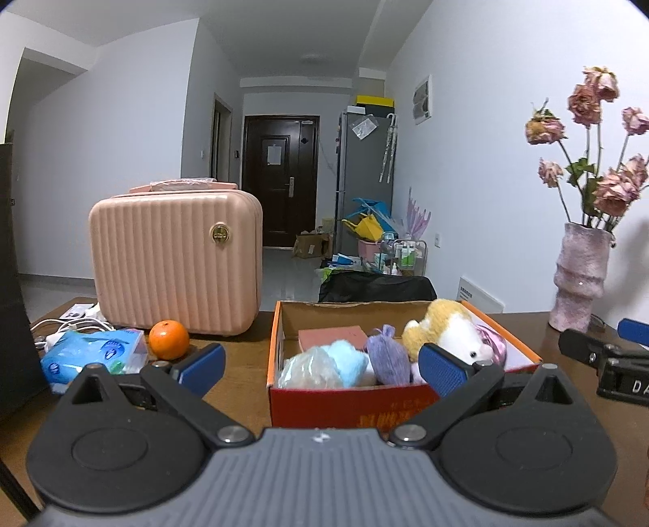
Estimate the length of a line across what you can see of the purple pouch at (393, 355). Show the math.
Physical size ≈ 4.4 cm
Edge pixels: (371, 363), (407, 351)
Size in pixels = √((407 - 371)² + (363 - 351)²) = 38 px
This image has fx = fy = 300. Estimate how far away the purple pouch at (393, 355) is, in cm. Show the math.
Distance from the camera = focal length · physical size / size in pixels = 300 · 4.4 / 38 = 34.7 cm
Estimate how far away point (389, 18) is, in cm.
187.3
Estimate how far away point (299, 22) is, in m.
2.220
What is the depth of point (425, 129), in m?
1.969
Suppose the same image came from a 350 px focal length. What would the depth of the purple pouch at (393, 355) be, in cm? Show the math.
Distance from the camera = focal length · physical size / size in pixels = 350 · 4.4 / 38 = 40.5 cm
